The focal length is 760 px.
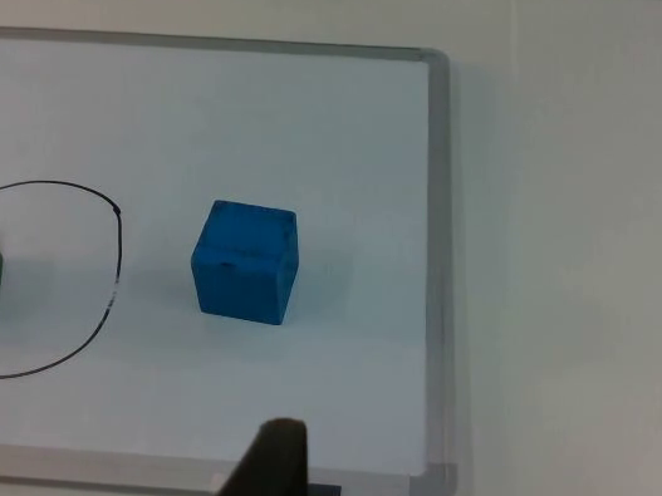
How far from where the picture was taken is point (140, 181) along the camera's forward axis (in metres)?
0.54

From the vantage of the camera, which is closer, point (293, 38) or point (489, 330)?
point (489, 330)

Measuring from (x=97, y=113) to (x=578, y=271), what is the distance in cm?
37.1

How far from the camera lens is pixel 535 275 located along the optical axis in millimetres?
489

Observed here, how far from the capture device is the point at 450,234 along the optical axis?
1.669 ft

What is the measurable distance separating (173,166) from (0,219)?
12.0 centimetres

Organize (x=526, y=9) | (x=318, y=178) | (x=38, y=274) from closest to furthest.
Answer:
(x=38, y=274)
(x=318, y=178)
(x=526, y=9)

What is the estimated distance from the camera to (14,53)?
2.115ft

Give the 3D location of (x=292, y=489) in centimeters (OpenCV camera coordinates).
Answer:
(-0.5, 3.0, 9.3)

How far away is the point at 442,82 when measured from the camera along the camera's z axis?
0.61 metres

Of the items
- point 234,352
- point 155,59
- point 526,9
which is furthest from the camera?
point 526,9

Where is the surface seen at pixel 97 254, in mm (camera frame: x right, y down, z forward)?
(-151, 4, 498)

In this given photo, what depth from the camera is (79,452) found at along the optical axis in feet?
1.34

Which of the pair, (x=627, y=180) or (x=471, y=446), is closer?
(x=471, y=446)

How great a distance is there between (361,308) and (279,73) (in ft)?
0.80

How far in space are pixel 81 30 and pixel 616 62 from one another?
0.45m

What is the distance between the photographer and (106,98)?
60.4cm

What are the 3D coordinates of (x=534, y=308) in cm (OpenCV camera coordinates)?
(12.6, 3.7, 47.2)

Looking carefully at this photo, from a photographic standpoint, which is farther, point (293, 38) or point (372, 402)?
point (293, 38)

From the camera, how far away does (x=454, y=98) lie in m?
0.61

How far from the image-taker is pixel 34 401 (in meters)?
0.43

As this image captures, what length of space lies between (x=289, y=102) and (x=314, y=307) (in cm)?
20.0

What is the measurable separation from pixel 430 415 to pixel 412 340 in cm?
4.9
